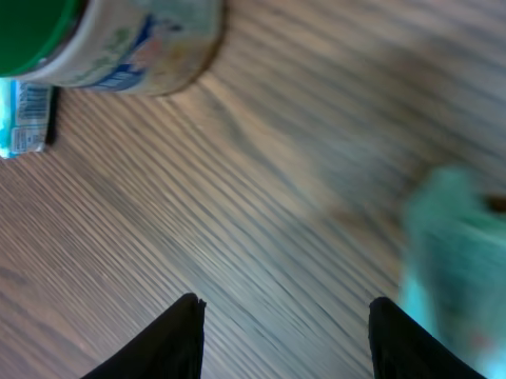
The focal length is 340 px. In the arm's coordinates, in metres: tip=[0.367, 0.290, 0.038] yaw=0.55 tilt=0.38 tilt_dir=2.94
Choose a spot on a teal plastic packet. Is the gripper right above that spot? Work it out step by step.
Teal plastic packet: at (5, 104)
Where the gripper would land: (325, 258)
Gap right in the picture ≈ -0.136 m
Gap up in the picture ≈ 0.061 m
Picture right, in the arm's axes = (cos(yaw), sin(yaw)) = (cos(0.55), sin(0.55)) = (0.853, 0.523)
Picture up, in the arm's axes = (-sin(yaw), cos(yaw)) = (-0.523, 0.853)
Move = gap right × picture right + gap up × picture up = -0.136 × (0.853, 0.523) + 0.061 × (-0.523, 0.853) = (-0.148, -0.019) m
Target = tip + move = (0.367, 0.290) + (-0.148, -0.019) = (0.219, 0.271) m
Distance to move = √((-0.148)² + (-0.019)²) = 0.149 m
Lined up (within 0.02 m)? 0.149 ≥ 0.02, so no
